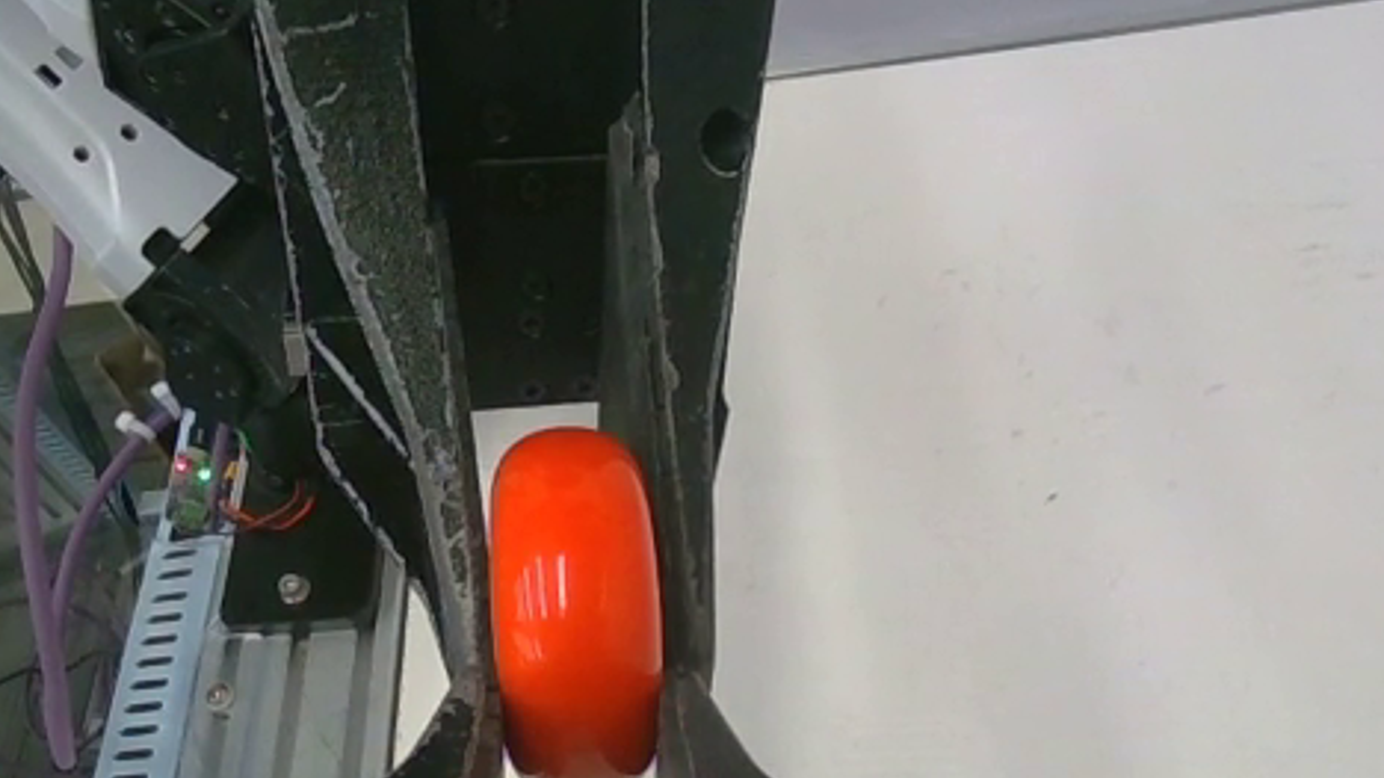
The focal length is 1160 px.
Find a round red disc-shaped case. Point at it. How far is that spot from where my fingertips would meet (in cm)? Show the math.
Where the fingertips would meet: at (587, 695), depth ≈ 14.9 cm
Round red disc-shaped case: at (572, 522), depth ≈ 13.3 cm
Ahead = object depth - fingertip depth = 13.3 - 14.9 = -1.6 cm
Right of the fingertips ≈ -0.2 cm
Down from the fingertips ≈ -2.2 cm
Distance = √(ahead² + right² + down²) = √((-1.6)² + (-0.2)² + (-2.2)²) = 2.7 cm
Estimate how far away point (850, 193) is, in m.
0.581
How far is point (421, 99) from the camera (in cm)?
17.8
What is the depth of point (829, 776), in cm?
42.5
